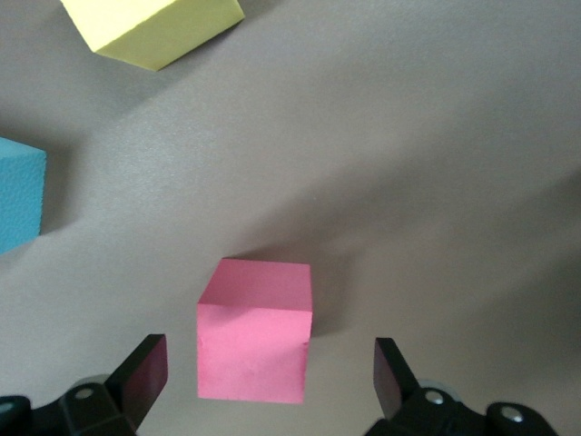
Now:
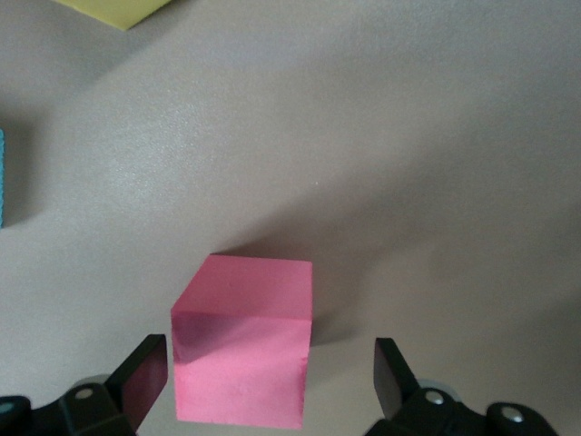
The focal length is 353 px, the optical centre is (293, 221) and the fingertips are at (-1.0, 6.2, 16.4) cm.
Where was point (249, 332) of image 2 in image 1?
[259, 323]
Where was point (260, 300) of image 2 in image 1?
[268, 296]
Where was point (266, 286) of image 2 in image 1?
[272, 285]
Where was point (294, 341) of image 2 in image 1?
[297, 329]
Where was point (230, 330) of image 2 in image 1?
[243, 321]
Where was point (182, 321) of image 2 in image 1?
[205, 313]
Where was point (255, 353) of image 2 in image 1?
[265, 339]
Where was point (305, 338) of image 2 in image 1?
[306, 326]
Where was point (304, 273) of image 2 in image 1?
[304, 274]
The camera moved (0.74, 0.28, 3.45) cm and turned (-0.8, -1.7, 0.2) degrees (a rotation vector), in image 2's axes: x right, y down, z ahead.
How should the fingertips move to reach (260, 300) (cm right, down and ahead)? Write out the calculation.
Same point in image 1: (268, 296)
Lens distortion: small
Corrected for the turn = (268, 296) rotated by (0.8, 1.7, -0.2) degrees = (279, 291)
Disparity in x = 279 - 260 = 19 px
Pixels from centre = 279 - 293 = -14 px
Depth = (focal length * move right - pixels from centre * move ahead) / disparity = (353 * 0.74 - (-14) * 3.45) / 19 = (261.22 - (-48.3)) / 19 = 309.52 / 19 = 16.3 cm
Right of the camera = (x - centre x) * depth / focal length = (260 - 293) * 16.3 / 353 = -1.5 cm
Down from the camera = (y - centre y) * depth / focal length = (300 - 221) * 16.3 / 353 = 3.6 cm
From the fingertips = (right, down, depth) - fingertips = (-1.5, 3.6, 16.3) - (-1.0, 6.2, 16.4) = (-0.5, -2.6, -0.1) cm
Between the fingers? no
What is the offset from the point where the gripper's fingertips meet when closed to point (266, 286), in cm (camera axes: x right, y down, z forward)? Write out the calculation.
Same point in image 1: (272, 285)
Lens distortion: small
Corrected for the turn = (272, 285) rotated by (0.8, 1.7, -0.2) degrees = (283, 280)
Disparity in x = 283 - 266 = 17 px
Pixels from centre = 283 - 293 = -10 px
Depth = (focal length * move right - pixels from centre * move ahead) / disparity = (353 * 0.74 - (-10) * 3.45) / 17 = (261.22 - (-34.5)) / 17 = 295.72 / 17 = 17.4 cm
Right of the camera = (x - centre x) * depth / focal length = (266 - 293) * 17.4 / 353 = -1.3 cm
Down from the camera = (y - centre y) * depth / focal length = (286 - 221) * 17.4 / 353 = 3.2 cm
From the fingertips = (right, down, depth) - fingertips = (-1.3, 3.2, 17.4) - (-1.0, 6.2, 16.4) = (-0.3, -3.0, 1.0) cm
Between the fingers? no
